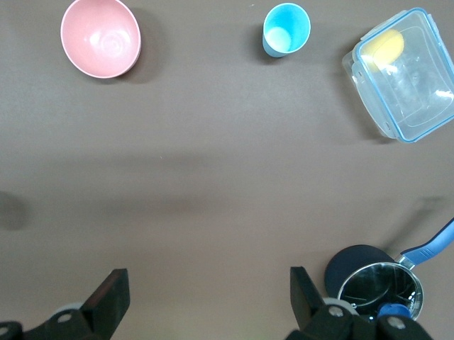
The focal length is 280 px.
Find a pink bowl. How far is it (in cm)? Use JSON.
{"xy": [100, 32], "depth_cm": 49.6}
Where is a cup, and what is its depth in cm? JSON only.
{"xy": [287, 23], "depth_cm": 48.6}
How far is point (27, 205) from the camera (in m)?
0.570
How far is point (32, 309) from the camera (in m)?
0.616
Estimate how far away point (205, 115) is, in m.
0.541
